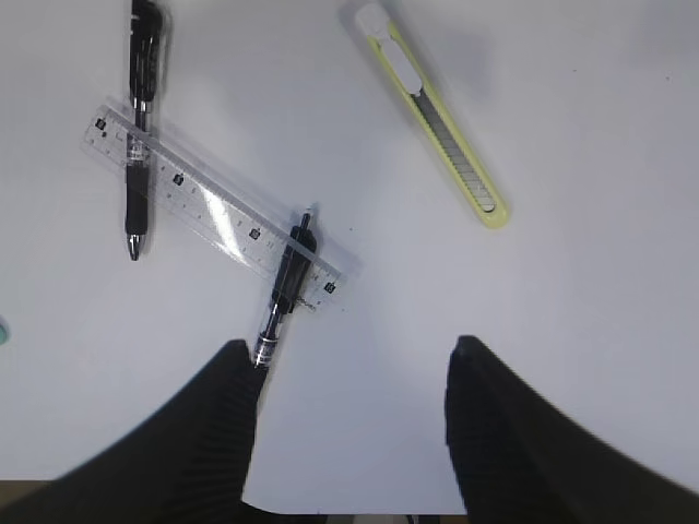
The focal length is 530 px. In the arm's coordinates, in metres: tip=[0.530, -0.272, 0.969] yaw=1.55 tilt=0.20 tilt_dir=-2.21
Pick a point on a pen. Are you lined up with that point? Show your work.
Pen: at (137, 217)
Spot straight below the gripper: (394, 191)
Offset right in the image ~ -0.142 m
Offset up in the image ~ -0.017 m
Image right, in the arm's axes = (cos(yaw), sin(yaw)) = (cos(1.55), sin(1.55)) = (0.021, 1.000)
Image up, in the arm's axes = (-sin(yaw), cos(yaw)) = (-1.000, 0.021)
Move = offset right * image right + offset up * image up = -0.142 * (0.021, 1.000) + (-0.017) * (-1.000, 0.021) = (0.014, -0.142) m
Target = tip + move = (0.530, -0.272) + (0.014, -0.142) = (0.544, -0.414) m
Length of the move = sqrt(0.014**2 + (-0.142)**2) = 0.143 m
Lined up (within 0.02 m)? 0.143 >= 0.02, so no
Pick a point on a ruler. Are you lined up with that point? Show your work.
Ruler: at (216, 213)
Spot straight below the gripper: (394, 191)
Offset right in the image ~ -0.095 m
Offset up in the image ~ -0.013 m
Image right, in the arm's axes = (cos(yaw), sin(yaw)) = (cos(1.55), sin(1.55)) = (0.021, 1.000)
Image up, in the arm's axes = (-sin(yaw), cos(yaw)) = (-1.000, 0.021)
Move = offset right * image right + offset up * image up = -0.095 * (0.021, 1.000) + (-0.013) * (-1.000, 0.021) = (0.011, -0.095) m
Target = tip + move = (0.530, -0.272) + (0.011, -0.095) = (0.541, -0.367) m
Length of the move = sqrt(0.011**2 + (-0.095)**2) = 0.096 m
Lined up (within 0.02 m)? 0.096 >= 0.02, so no
